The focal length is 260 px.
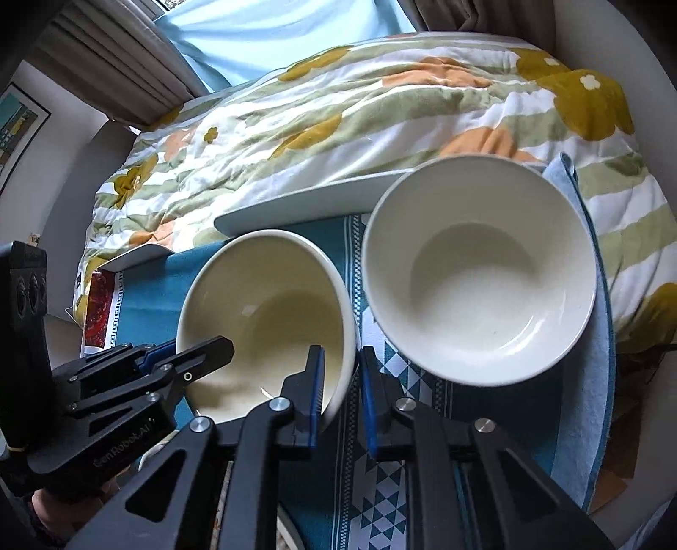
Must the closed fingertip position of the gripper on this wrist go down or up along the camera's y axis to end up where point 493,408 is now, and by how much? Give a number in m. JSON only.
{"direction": "down", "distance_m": 0.034}

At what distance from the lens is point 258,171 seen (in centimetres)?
48.0

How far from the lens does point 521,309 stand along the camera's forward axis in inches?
5.00

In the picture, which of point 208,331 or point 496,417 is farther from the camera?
point 208,331

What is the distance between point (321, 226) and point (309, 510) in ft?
0.724

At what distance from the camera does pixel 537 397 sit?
0.112 m

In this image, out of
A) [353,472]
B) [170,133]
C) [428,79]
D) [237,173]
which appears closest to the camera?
[353,472]

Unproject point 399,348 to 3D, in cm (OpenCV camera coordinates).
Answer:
(2.4, 2.4, 9.9)

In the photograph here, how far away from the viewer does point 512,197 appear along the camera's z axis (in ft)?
0.376

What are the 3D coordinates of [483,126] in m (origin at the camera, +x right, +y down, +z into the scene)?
(0.276, -0.308, 0.365)

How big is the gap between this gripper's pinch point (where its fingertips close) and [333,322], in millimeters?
22

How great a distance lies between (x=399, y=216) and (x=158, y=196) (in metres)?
0.962

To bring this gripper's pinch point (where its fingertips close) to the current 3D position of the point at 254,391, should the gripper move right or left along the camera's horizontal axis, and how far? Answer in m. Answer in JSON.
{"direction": "left", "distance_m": 0.053}

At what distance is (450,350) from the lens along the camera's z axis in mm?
136

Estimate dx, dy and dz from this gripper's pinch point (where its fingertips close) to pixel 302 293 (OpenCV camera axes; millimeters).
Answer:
(-22, -34, 20)

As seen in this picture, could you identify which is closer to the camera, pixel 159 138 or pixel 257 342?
pixel 257 342

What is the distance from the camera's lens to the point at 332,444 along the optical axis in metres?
0.152

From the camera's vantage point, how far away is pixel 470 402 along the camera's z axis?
0.427ft

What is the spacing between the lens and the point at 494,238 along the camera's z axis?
14.1cm

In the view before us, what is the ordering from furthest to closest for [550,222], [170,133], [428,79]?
[170,133], [428,79], [550,222]

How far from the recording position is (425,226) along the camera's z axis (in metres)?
0.144

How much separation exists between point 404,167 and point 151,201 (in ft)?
2.866

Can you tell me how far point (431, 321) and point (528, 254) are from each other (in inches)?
2.97

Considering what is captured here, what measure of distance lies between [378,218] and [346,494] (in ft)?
0.572

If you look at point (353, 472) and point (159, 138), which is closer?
point (353, 472)

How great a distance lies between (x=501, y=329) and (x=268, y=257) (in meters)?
0.140

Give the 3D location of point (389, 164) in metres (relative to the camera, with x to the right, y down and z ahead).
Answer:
(0.088, -0.215, 0.407)
